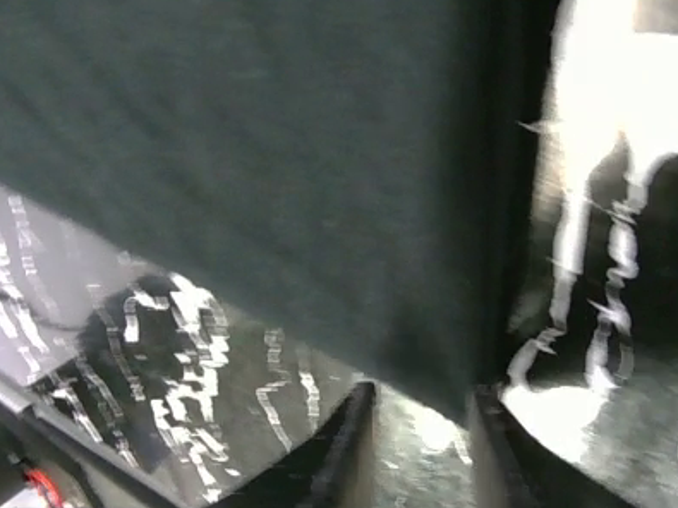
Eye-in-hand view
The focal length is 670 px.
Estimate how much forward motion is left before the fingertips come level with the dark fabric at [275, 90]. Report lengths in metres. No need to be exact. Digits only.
0.05
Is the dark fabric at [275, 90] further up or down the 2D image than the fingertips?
up
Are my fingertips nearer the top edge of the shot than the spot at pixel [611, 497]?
yes
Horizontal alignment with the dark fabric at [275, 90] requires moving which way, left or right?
left
